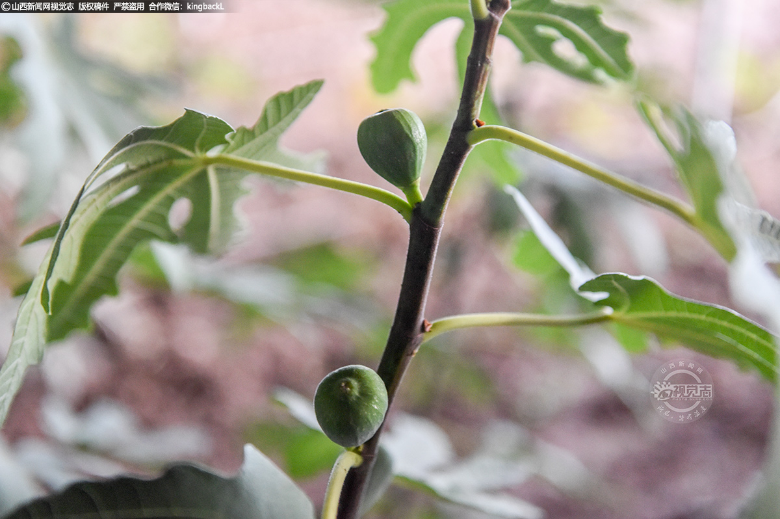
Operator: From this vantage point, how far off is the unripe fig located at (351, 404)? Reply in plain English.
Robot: Roughly 0.239 m.
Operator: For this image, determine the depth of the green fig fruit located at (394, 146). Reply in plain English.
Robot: Approximately 0.251 m.
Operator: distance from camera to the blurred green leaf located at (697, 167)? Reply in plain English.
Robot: Roughly 0.317 m from the viewpoint.
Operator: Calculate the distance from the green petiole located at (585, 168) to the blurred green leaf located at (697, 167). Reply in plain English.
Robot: Somewhere around 0.065 m.
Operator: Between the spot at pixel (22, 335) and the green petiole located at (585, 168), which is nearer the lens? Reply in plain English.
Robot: That would be the spot at pixel (22, 335).
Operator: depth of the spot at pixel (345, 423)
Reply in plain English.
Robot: Roughly 0.240 m from the viewpoint.
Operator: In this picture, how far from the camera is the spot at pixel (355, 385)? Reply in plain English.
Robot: Estimated at 0.242 m.
